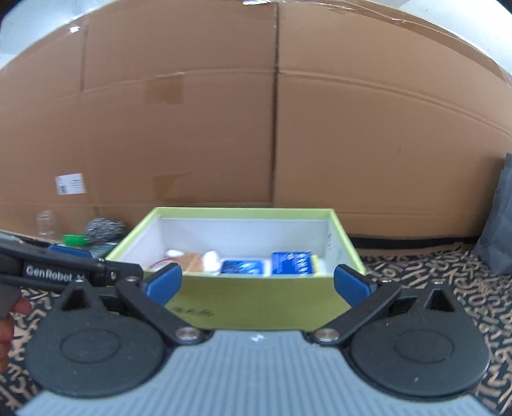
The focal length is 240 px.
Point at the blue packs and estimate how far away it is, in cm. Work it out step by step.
Location: (243, 267)
Edges: (222, 266), (262, 267)
Size in pixels = √((262 - 222)² + (267 - 266)²) = 40 px
Actual size ≈ 4.9 cm
Distance from the camera = focal length × actual size / size in pixels = 240 × 4.9 / 40 = 29.4 cm
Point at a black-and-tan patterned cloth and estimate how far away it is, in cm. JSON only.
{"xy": [432, 266], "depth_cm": 34.1}
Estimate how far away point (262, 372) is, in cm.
4.2
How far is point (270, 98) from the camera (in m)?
0.317
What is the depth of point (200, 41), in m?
0.281
